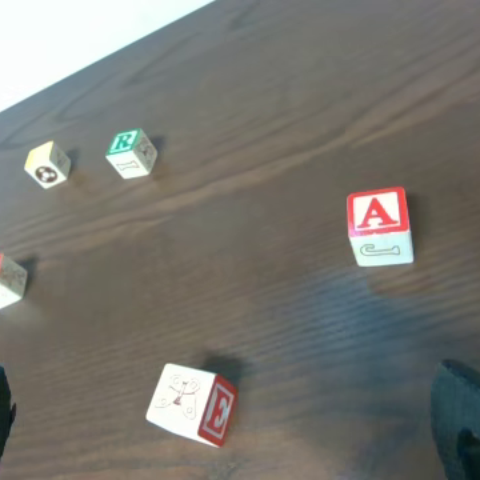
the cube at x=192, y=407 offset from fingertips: left: 0.4 inches, down: 3.5 inches and forward: 3.2 inches
